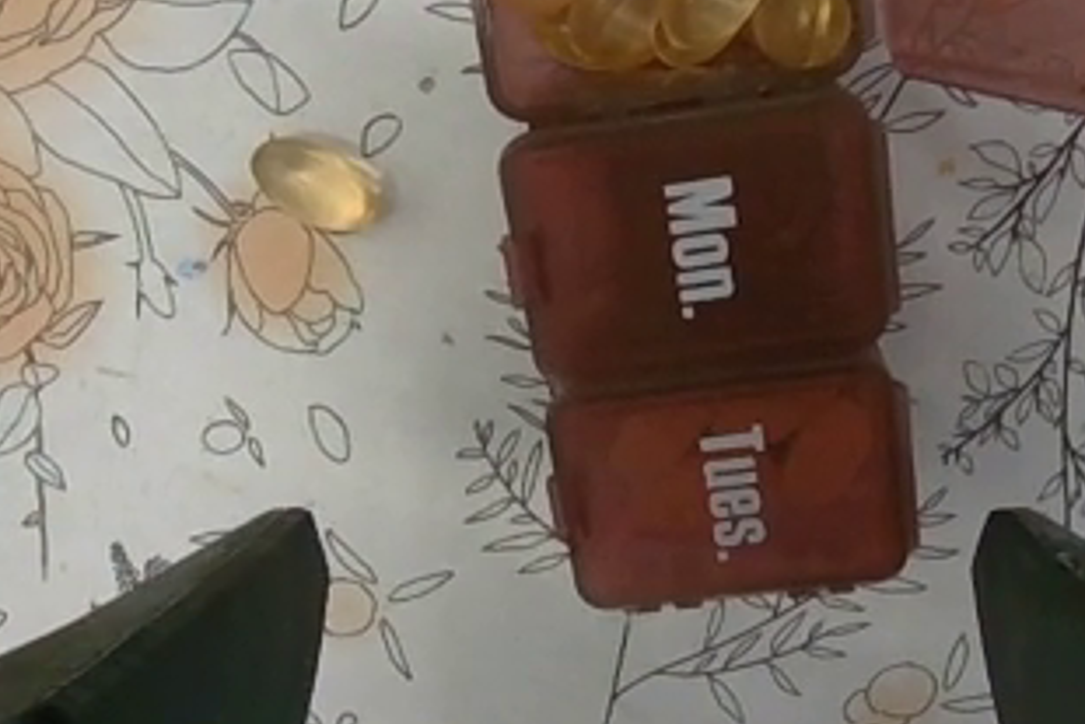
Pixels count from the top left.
Where along the depth axis is the pill box near (698, 243), counting from the camera, in cm? Roughly is fine. -> 14 cm.
Need the pill box near (698, 243)'s length. In cm, please. Roughly is fine. -> 4 cm.
How much is the width of the pill box near (698, 243), in cm? Roughly is fine. -> 3 cm.
